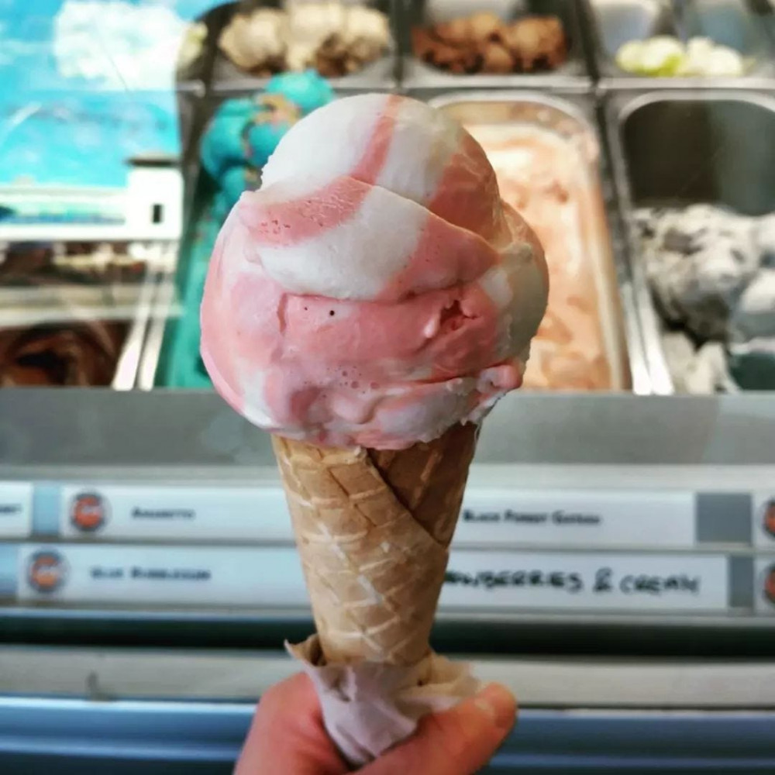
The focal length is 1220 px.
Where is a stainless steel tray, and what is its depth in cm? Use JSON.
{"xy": [605, 240], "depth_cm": 67.8}
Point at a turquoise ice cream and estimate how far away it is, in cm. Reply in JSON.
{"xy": [234, 177], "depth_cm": 67.5}
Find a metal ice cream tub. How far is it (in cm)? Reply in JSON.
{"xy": [570, 233], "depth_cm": 69.9}
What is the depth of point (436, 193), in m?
0.395
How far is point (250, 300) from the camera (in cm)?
39.7
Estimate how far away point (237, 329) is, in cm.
39.9
